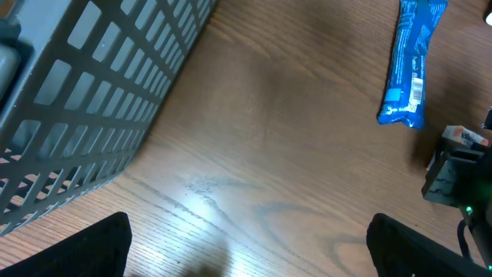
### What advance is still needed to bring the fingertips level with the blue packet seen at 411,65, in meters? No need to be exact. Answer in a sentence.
The forward distance from the fingertips along the gripper's axis to the blue packet seen at 411,65 is 0.29 m.

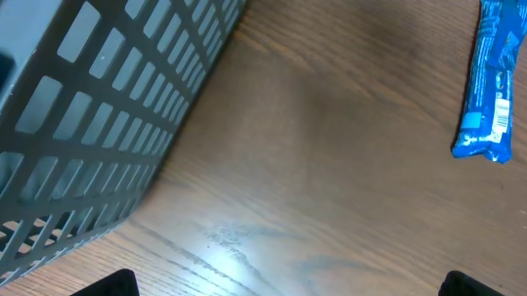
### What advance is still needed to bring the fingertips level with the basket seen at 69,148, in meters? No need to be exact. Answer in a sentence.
The forward distance from the fingertips along the gripper's axis to the basket seen at 69,148 is 0.09 m.

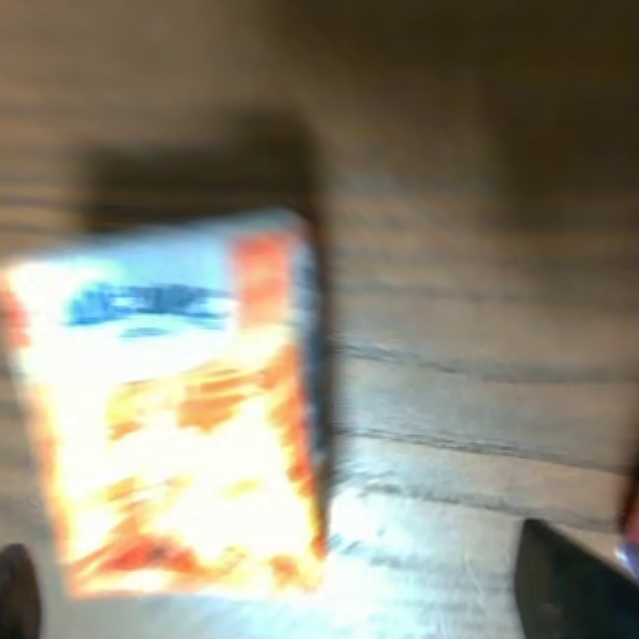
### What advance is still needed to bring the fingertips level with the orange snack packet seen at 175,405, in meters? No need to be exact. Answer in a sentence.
The forward distance from the fingertips along the gripper's axis to the orange snack packet seen at 175,405 is 0.03 m.

